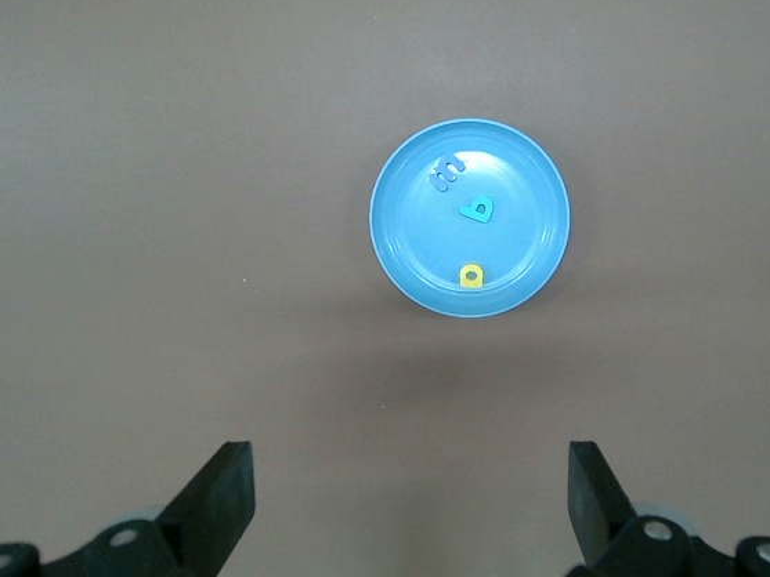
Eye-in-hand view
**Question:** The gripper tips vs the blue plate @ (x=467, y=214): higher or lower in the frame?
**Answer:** The gripper tips are lower in the frame.

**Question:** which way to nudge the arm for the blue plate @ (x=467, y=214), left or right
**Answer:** right

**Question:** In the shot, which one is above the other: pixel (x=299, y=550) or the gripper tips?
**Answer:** In the shot, the gripper tips are above pixel (x=299, y=550).

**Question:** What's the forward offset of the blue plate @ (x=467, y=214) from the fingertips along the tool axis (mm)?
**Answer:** 385 mm or so.

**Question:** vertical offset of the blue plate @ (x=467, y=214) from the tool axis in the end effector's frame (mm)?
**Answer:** Go 66 mm up.

